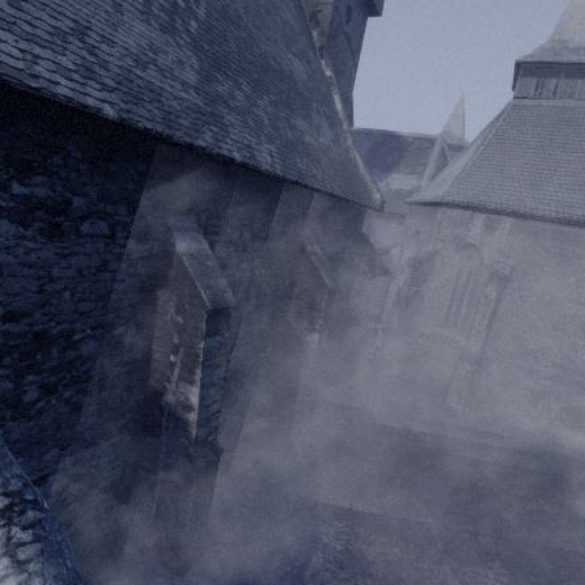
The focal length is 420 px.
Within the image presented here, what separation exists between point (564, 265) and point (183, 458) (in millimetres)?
13898

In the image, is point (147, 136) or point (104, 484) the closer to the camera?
point (147, 136)

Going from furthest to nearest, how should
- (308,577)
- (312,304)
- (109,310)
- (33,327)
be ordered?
(312,304) → (308,577) → (109,310) → (33,327)

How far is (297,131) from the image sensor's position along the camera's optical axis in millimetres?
10172

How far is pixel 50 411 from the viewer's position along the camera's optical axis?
5.26 meters

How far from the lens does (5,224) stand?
439cm

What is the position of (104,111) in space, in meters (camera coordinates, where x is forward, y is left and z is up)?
(4.62, 1.96, 1.86)

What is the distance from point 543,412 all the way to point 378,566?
10008mm

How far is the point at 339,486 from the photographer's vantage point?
1006 cm

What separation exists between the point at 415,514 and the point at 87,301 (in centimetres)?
857

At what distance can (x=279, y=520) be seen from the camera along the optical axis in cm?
857

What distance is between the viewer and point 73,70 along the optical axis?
14.9 feet

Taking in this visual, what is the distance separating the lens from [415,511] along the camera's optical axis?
957cm

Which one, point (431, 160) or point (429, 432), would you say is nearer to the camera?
point (429, 432)

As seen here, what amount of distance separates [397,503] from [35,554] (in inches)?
346

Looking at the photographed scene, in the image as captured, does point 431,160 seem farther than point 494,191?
Yes

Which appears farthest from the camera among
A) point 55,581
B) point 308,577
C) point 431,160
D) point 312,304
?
point 431,160

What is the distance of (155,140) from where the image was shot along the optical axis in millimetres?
5835

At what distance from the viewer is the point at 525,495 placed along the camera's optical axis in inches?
432

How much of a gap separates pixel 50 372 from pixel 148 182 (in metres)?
2.76

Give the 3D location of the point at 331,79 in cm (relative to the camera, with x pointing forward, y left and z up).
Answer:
(1403, -128, 674)

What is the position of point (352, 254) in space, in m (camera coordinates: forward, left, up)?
(13.98, -2.01, 1.19)

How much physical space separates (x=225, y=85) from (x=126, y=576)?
859 cm
